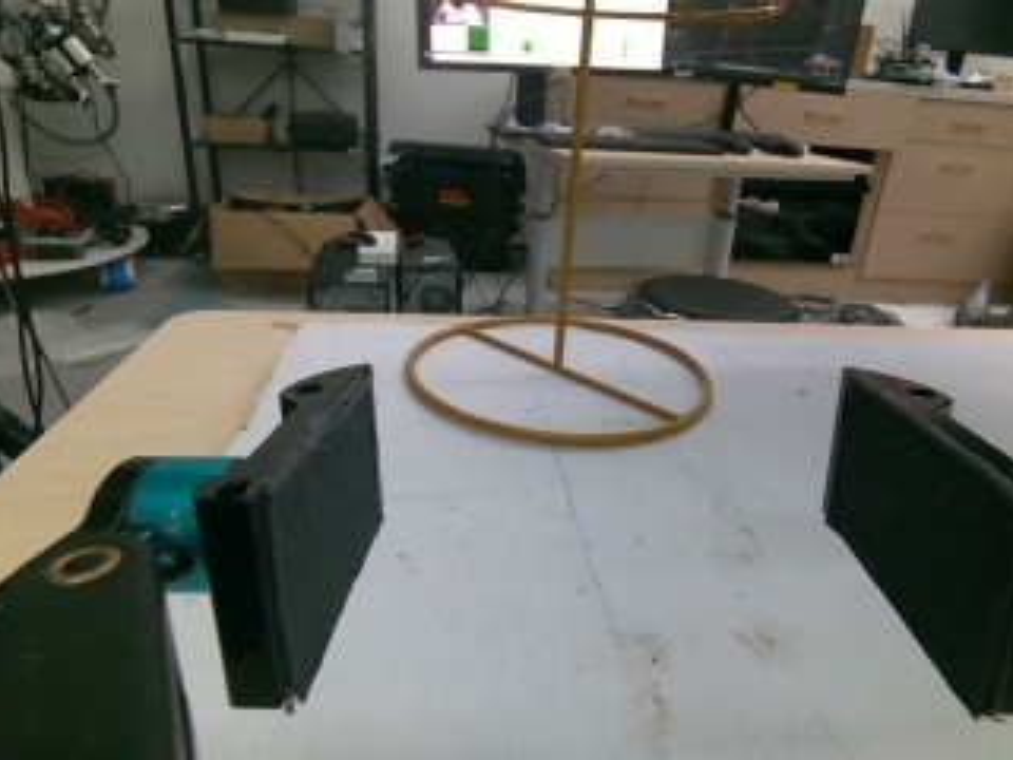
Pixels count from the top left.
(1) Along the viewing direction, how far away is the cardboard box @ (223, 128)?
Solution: 108.0 inches
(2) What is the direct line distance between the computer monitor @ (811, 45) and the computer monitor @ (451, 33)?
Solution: 38.2 inches
